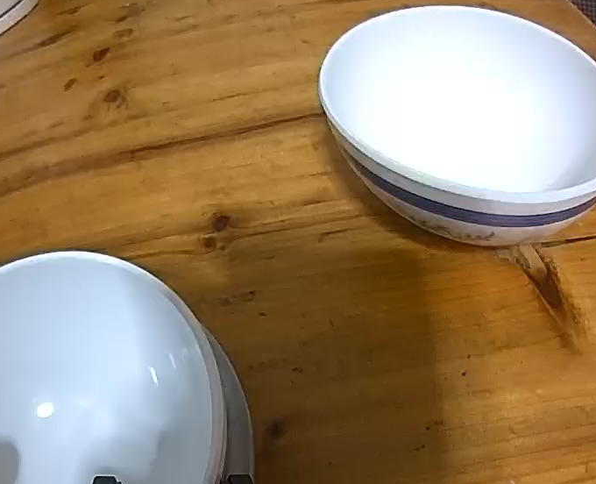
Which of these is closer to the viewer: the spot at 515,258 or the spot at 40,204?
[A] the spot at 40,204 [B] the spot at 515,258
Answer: B
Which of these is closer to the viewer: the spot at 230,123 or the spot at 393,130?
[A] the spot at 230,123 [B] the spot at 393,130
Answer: B
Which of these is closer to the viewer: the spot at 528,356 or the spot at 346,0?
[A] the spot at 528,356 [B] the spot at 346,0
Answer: A
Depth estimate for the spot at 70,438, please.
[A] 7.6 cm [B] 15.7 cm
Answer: B
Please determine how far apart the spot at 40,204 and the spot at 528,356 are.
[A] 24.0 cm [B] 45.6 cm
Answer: A
